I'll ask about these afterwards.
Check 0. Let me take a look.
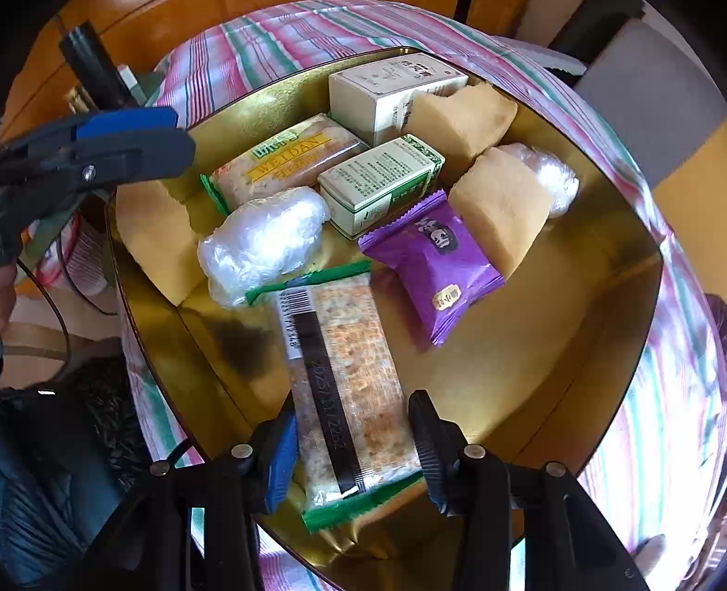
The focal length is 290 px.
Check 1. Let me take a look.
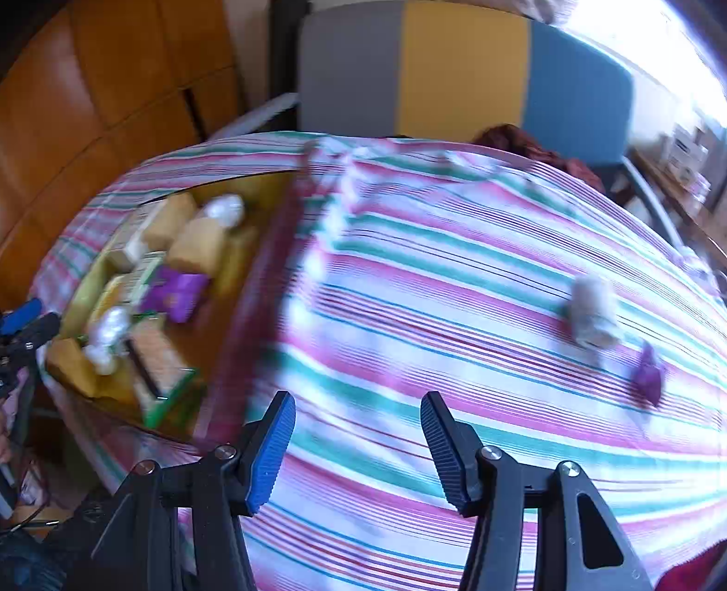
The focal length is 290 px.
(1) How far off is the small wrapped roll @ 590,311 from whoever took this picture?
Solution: About 19.4 cm
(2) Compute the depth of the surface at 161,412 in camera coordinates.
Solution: About 15.8 cm
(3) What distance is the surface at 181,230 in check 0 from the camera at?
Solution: About 11.3 cm
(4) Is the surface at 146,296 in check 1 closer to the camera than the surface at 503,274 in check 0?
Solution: No
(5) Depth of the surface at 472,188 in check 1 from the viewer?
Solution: About 32.4 cm
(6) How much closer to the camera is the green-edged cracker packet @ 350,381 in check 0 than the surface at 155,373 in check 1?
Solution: 6.4 cm
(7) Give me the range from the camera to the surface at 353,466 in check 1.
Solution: About 15.9 cm
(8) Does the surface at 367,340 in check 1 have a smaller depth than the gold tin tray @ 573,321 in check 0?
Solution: No
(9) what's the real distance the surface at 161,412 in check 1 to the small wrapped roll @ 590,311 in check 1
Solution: About 35.8 cm
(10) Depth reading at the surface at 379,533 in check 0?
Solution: About 11.3 cm
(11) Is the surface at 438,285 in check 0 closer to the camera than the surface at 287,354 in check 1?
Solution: Yes
